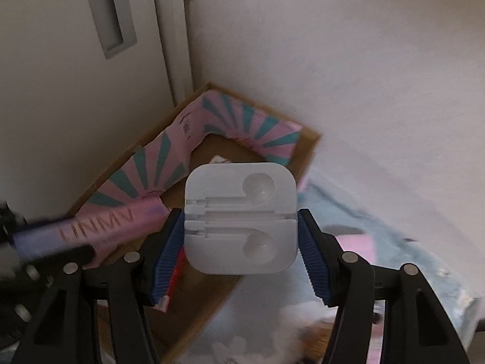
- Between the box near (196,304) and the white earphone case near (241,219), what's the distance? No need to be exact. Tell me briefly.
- About 22 centimetres apart.
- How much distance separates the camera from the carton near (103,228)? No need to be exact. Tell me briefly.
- The depth is 14 centimetres.
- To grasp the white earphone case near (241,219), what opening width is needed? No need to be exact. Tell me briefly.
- Best guess: 5 centimetres.
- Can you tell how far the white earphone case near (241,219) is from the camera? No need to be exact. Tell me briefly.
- I'd say 10 centimetres.
